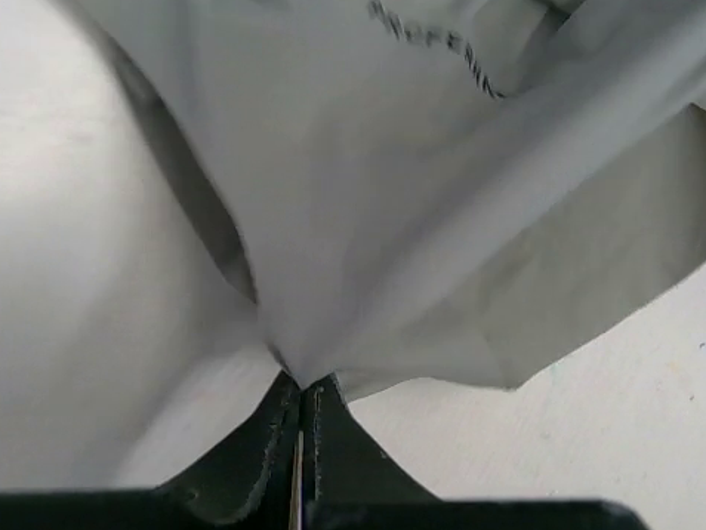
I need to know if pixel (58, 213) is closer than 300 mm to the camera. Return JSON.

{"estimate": true}

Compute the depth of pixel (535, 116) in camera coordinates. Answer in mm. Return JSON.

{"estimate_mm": 193}

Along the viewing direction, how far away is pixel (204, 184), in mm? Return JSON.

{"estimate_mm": 178}

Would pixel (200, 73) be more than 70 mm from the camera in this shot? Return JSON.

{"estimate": true}

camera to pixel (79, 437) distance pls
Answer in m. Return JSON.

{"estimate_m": 0.162}

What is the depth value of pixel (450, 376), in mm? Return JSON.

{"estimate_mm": 215}

